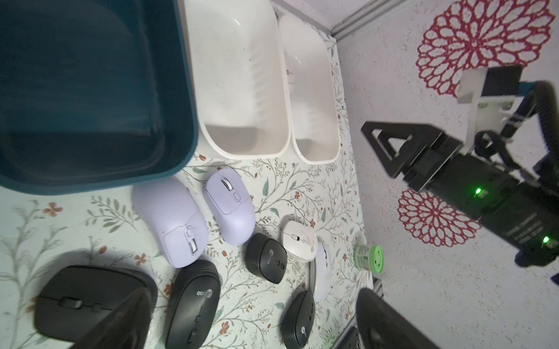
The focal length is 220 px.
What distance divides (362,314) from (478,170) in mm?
248

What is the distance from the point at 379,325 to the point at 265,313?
0.32 m

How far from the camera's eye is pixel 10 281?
0.15 m

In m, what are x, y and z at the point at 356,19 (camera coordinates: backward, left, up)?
(-0.638, -0.213, 0.411)

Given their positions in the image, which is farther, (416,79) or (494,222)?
(416,79)

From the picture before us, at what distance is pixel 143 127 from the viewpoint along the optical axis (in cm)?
24.1

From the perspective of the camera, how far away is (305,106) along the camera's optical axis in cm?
47.7

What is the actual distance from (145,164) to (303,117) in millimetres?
327

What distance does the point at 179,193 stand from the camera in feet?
0.78

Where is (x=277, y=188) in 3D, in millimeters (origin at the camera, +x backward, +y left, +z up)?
(-409, 8, -26)

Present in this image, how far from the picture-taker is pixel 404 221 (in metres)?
0.68

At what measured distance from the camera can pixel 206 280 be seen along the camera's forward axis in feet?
0.82

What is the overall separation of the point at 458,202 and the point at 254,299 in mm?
296

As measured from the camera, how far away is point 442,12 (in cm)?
56.1

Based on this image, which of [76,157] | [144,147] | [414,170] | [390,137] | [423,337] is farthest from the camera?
[390,137]

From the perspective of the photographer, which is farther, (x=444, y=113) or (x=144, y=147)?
(x=444, y=113)

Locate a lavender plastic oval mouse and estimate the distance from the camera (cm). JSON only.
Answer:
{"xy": [230, 204], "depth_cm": 28.7}

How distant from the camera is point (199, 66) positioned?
301 mm
